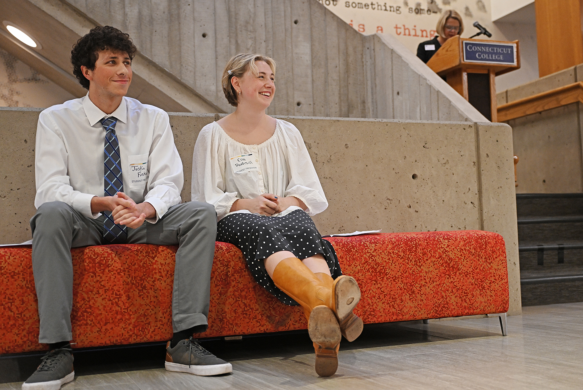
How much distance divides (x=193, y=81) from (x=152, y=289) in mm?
2730

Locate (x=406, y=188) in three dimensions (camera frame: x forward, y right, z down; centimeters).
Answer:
(317, 65, -4)

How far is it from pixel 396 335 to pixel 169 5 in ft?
10.1

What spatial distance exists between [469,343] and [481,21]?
6.72m

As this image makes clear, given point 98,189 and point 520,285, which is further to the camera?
point 520,285

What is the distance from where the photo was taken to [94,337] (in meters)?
1.90

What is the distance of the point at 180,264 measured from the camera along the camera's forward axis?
6.30ft

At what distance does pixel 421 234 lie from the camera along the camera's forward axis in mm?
2449

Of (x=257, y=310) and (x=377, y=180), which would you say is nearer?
(x=257, y=310)

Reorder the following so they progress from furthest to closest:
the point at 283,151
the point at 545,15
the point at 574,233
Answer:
the point at 545,15
the point at 574,233
the point at 283,151

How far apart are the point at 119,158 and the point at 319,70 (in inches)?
117

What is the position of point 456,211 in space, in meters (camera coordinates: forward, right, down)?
(3.26, 0.95, 0.09)

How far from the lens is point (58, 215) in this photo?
1800 millimetres

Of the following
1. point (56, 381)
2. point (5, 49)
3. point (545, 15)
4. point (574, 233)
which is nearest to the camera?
point (56, 381)

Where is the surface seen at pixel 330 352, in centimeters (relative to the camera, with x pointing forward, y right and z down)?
(167, 11, 47)

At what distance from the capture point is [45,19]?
4.14 m

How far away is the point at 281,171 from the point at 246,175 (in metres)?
0.18

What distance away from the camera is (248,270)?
6.93 feet

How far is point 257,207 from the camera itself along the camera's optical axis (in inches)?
90.0

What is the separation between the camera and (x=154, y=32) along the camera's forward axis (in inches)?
169

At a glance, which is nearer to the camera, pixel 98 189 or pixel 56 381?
pixel 56 381

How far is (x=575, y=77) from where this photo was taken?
19.2 feet

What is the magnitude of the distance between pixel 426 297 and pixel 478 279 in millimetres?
267
